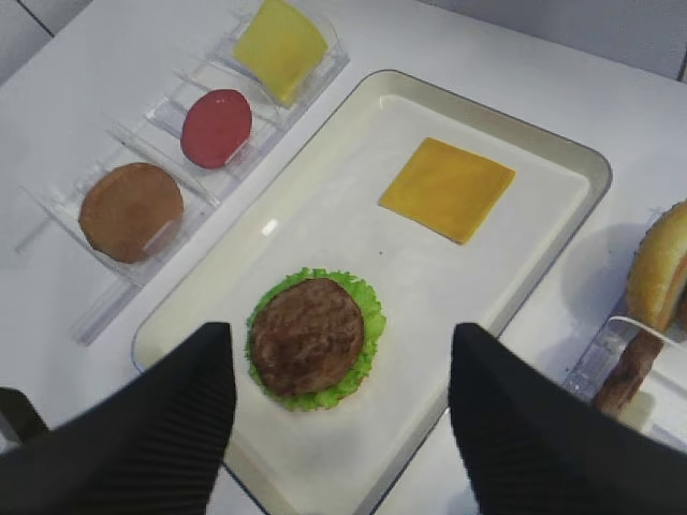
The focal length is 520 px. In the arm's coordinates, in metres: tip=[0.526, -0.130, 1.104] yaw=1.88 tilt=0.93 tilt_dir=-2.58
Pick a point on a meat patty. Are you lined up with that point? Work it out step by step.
Meat patty: pixel (308, 333)
Where the gripper would land if lowered straight down: (474, 472)
Gap right in the image ≈ -0.107 m
Gap up in the image ≈ 0.095 m
Image right, in the arm's axes = (cos(yaw), sin(yaw)) = (cos(1.88), sin(1.88)) = (-0.304, 0.953)
Image up, in the arm's axes = (-sin(yaw), cos(yaw)) = (-0.953, -0.304)
Move = gap right × image right + gap up × image up = -0.107 × (-0.304, 0.953) + 0.095 × (-0.953, -0.304) = (-0.058, -0.131) m
Goal = tip + move = (0.526, -0.130) + (-0.058, -0.131) = (0.468, -0.261) m
Length of the move = √((-0.058)² + (-0.131)²) = 0.143 m
Lined up (within 0.02 m)? 0.143 ≥ 0.02, so no
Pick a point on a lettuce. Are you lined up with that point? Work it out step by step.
Lettuce: pixel (325, 399)
Where the gripper would land if lowered straight down: (474, 472)
Gap right in the image ≈ -0.098 m
Gap up in the image ≈ 0.049 m
Image right, in the arm's axes = (cos(yaw), sin(yaw)) = (cos(1.88), sin(1.88)) = (-0.304, 0.953)
Image up, in the arm's axes = (-sin(yaw), cos(yaw)) = (-0.953, -0.304)
Move = gap right × image right + gap up × image up = -0.098 × (-0.304, 0.953) + 0.049 × (-0.953, -0.304) = (-0.017, -0.108) m
Goal = tip + move = (0.526, -0.130) + (-0.017, -0.108) = (0.509, -0.238) m
Length of the move = √((-0.017)² + (-0.108)²) = 0.109 m
Lined up (within 0.02 m)? 0.109 ≥ 0.02, so no
